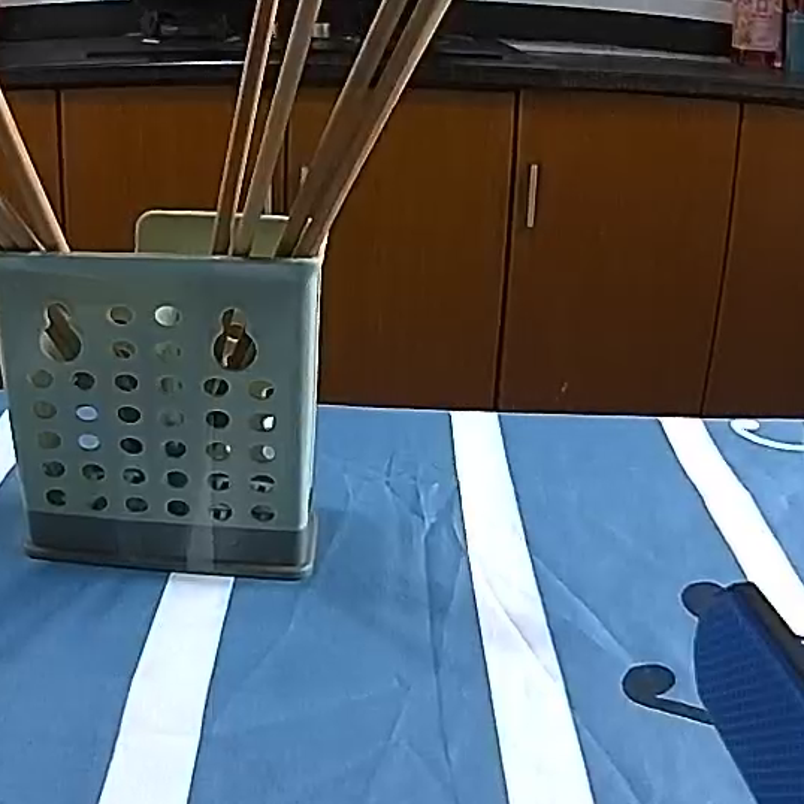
(1) Before I pick it up, is the green perforated utensil holder wider than 7 cm?
A. No B. Yes
Solution: B
(2) Which is closer to the camera if you compare the green perforated utensil holder and the chopstick at (280, 102)?
A. the chopstick B. the green perforated utensil holder
Solution: A
(3) Report the point-to-point distance between the chopstick at (280, 102) and the green perforated utensil holder at (154, 371).
A. 6.6 cm B. 22.8 cm C. 12.2 cm D. 42.3 cm
Solution: C
